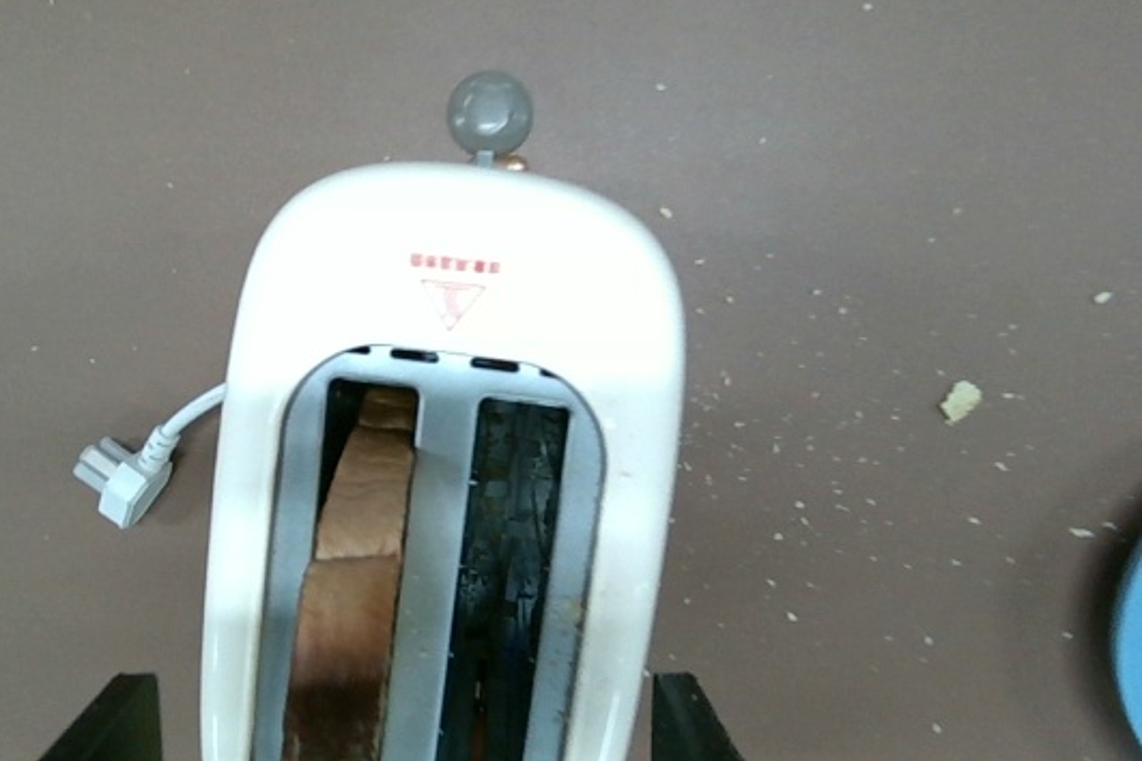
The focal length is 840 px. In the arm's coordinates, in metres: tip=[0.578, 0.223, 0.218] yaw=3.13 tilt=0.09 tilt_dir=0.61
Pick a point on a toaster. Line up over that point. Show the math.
Toaster: pixel (448, 304)
Going straight down, the gripper lands at: (443, 560)
Offset right in the picture: about 0.003 m
Offset up in the picture: about 0.072 m
Picture right, in the arm's axes = (cos(yaw), sin(yaw)) = (cos(3.13), sin(3.13)) = (-1.000, 0.012)
Picture up, in the arm's axes = (-sin(yaw), cos(yaw)) = (-0.012, -1.000)
Move = offset right * picture right + offset up * picture up = 0.003 * (-1.000, 0.012) + 0.072 * (-0.012, -1.000) = (-0.004, -0.072) m
Target = tip + move = (0.578, 0.223) + (-0.004, -0.072) = (0.574, 0.151) m
Distance to move = sqrt((-0.004)^2 + (-0.072)^2) = 0.072 m
Lined up to begin with (within 0.02 m)? 0.072 >= 0.02, so no
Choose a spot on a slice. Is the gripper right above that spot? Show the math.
Slice: pixel (353, 650)
Going straight down, the gripper lands at: (443, 560)
Offset right in the picture: about -0.011 m
Offset up in the picture: about 0.008 m, after correcting for the viewing angle (in raw pixels, the point is below the landing spot)
Picture right, in the arm's axes = (cos(yaw), sin(yaw)) = (cos(3.13), sin(3.13)) = (-1.000, 0.012)
Picture up, in the arm's axes = (-sin(yaw), cos(yaw)) = (-0.012, -1.000)
Move = offset right * picture right + offset up * picture up = -0.011 * (-1.000, 0.012) + 0.008 * (-0.012, -1.000) = (0.011, -0.008) m
Target = tip + move = (0.578, 0.223) + (0.011, -0.008) = (0.589, 0.215) m
Distance to move = sqrt(0.011^2 + (-0.008)^2) = 0.014 m
Lined up (within 0.02 m)? 0.014 < 0.02, so yes
